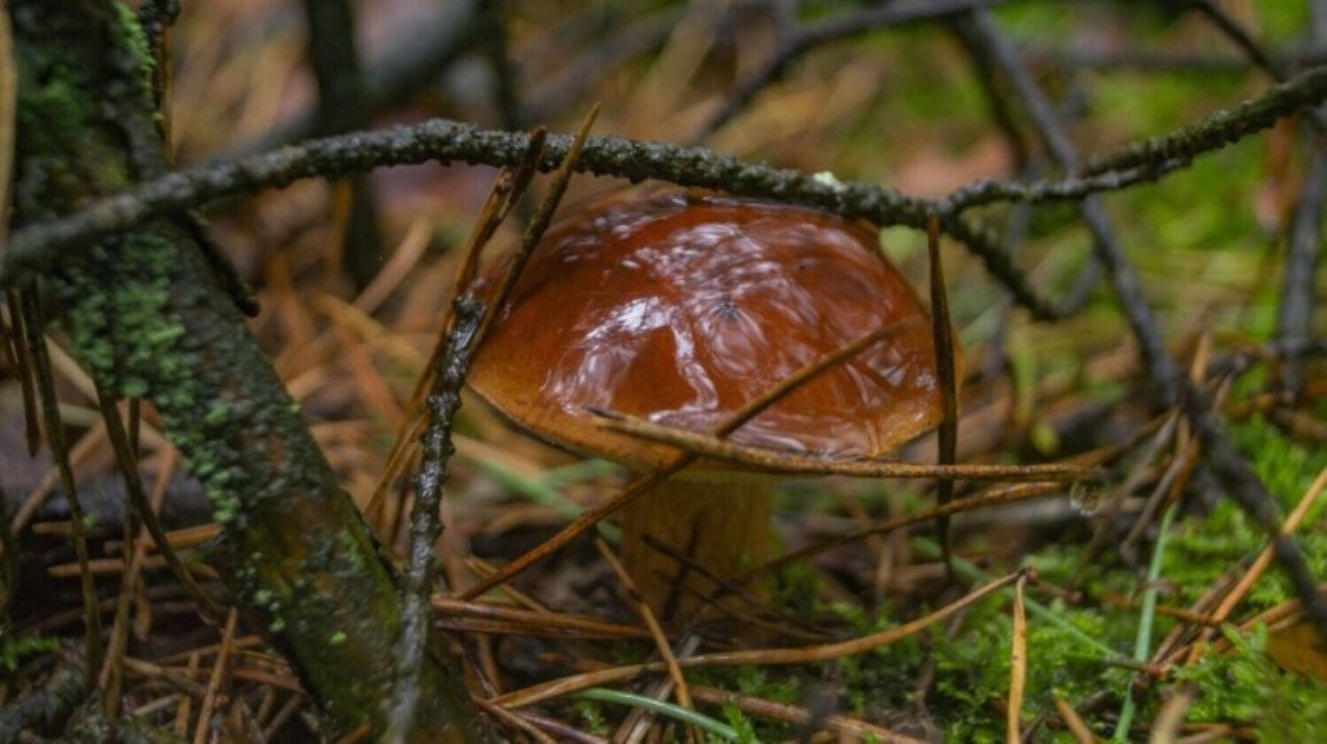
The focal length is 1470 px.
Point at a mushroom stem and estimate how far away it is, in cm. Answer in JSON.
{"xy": [695, 536], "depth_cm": 19.2}
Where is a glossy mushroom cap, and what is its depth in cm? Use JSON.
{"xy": [707, 329], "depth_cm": 16.1}
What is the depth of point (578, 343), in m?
0.162
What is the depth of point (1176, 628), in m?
0.182
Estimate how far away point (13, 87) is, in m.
0.133
